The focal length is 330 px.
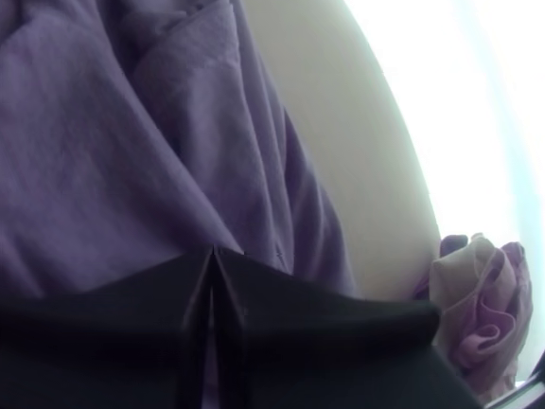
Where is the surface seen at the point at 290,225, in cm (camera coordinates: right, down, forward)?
(0.9, 1.1, 16.3)

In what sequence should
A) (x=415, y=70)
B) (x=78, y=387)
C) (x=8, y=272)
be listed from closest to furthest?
1. (x=78, y=387)
2. (x=8, y=272)
3. (x=415, y=70)

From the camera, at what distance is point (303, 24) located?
26.3cm

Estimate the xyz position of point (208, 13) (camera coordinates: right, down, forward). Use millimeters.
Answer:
(-28, -92, 135)

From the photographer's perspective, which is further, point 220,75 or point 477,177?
point 477,177

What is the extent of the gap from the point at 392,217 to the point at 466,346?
0.152m

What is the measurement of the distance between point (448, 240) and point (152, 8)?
1.346ft

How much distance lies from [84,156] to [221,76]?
0.072m

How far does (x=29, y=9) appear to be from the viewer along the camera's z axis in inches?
3.40

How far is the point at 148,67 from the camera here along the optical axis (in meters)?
0.120

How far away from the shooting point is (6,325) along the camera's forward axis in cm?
3.2

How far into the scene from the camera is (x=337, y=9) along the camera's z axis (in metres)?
0.331

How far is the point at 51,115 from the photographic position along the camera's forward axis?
91 millimetres

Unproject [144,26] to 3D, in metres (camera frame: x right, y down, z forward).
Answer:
(-0.055, -0.079, 0.121)

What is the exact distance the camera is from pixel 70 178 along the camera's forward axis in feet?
0.310

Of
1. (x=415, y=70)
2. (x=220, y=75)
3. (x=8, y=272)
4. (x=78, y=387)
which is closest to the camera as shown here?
(x=78, y=387)

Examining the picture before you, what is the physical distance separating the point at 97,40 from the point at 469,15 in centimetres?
52.4

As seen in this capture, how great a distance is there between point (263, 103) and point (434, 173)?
39.9cm

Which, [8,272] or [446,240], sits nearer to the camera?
[8,272]

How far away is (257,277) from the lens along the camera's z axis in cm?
6.8

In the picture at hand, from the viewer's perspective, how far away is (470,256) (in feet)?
0.850

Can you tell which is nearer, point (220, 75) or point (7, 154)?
point (7, 154)

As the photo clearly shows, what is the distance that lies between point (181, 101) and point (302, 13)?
20.9 centimetres
